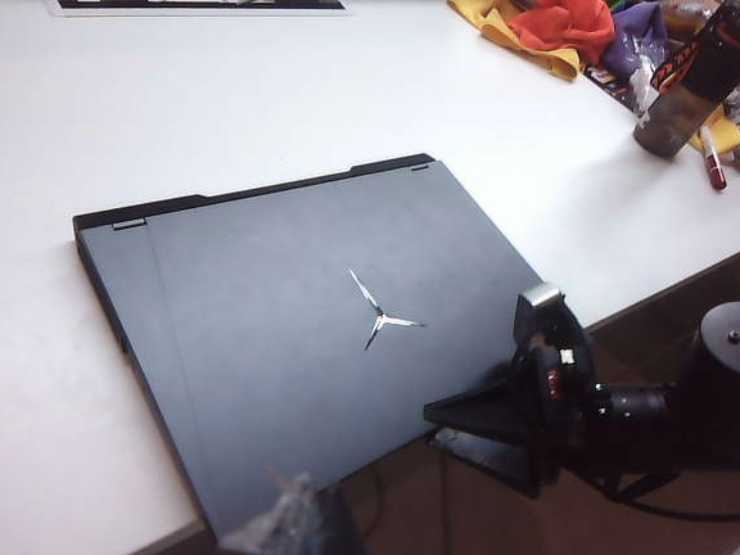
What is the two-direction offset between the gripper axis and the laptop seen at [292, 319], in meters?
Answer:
left: 0.06 meters, down: 0.17 meters
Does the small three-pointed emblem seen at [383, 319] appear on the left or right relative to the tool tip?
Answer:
right
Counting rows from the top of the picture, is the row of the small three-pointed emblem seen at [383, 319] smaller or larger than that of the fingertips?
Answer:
smaller
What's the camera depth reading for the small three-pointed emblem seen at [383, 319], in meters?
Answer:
roughly 0.47 meters
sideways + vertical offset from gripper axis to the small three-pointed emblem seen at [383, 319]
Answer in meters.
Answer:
right: 0.01 meters, down: 0.18 meters
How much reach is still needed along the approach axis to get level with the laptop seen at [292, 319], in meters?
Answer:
roughly 0.30 meters
